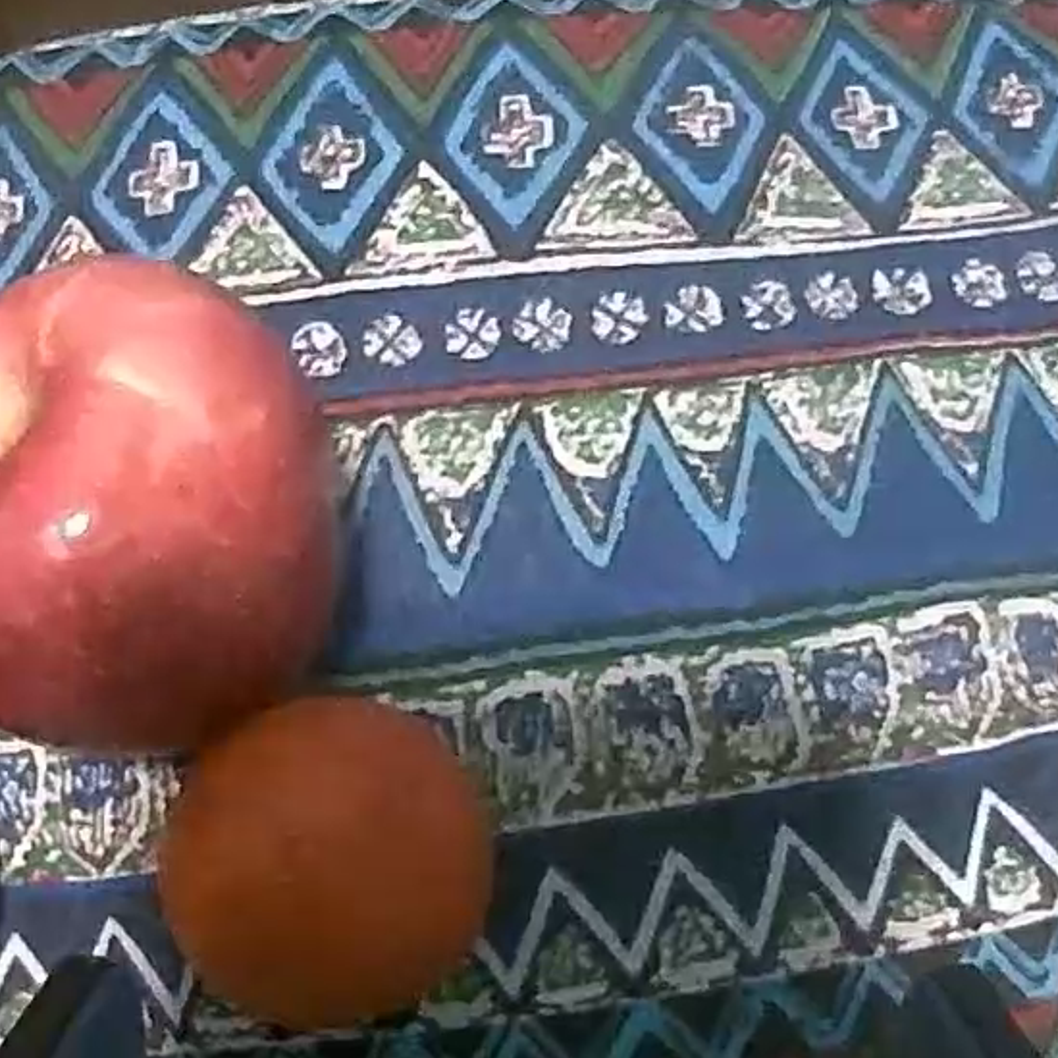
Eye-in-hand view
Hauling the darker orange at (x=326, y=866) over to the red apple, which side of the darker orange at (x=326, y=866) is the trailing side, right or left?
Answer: right
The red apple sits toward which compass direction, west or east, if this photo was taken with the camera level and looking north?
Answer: west
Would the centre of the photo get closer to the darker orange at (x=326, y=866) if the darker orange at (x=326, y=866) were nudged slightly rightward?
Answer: yes
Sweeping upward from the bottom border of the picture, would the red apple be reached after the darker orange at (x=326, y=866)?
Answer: yes
